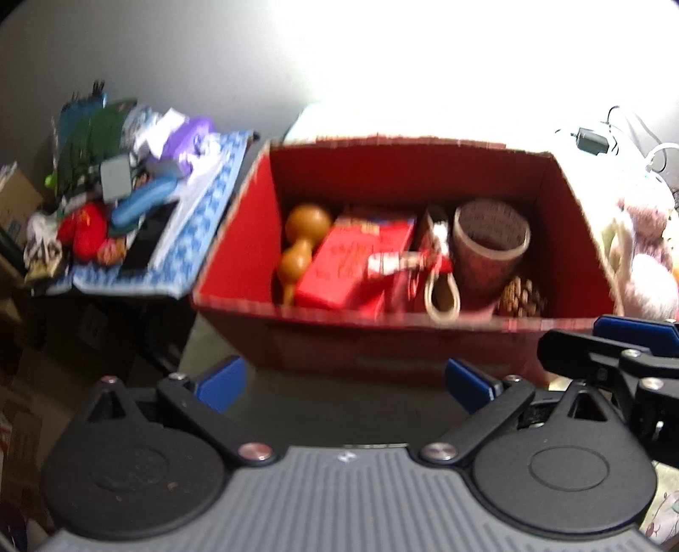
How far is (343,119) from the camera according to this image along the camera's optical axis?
1.852ft

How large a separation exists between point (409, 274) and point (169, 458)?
0.839 ft

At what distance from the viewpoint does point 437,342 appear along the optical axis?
184 millimetres

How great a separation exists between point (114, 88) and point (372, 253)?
0.871 m

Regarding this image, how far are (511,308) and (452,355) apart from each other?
0.101m

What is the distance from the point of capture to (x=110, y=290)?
0.416 metres

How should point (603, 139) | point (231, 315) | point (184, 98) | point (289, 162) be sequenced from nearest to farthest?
point (231, 315) → point (289, 162) → point (603, 139) → point (184, 98)

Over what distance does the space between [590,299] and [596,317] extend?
0.057 ft

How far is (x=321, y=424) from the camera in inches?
10.38

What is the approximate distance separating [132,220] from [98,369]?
0.893 meters

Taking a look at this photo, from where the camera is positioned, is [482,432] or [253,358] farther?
[253,358]

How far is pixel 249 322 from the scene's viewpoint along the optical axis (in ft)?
0.653

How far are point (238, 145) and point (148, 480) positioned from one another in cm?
66.2

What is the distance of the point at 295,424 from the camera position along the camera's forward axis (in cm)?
26.6

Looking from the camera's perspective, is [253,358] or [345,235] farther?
[345,235]

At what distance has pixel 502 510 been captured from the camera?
0.042 m

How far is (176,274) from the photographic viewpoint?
1.349ft

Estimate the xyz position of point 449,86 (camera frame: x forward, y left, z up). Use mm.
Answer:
(550, -207, 412)

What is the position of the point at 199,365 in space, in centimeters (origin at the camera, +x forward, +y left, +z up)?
(30.9, 16.5, -9.1)

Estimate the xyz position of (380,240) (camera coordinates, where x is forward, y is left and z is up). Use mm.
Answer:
(313, -30, 41)

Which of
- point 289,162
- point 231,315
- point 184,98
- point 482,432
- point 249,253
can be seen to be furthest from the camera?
point 184,98

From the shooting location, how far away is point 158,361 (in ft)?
2.633
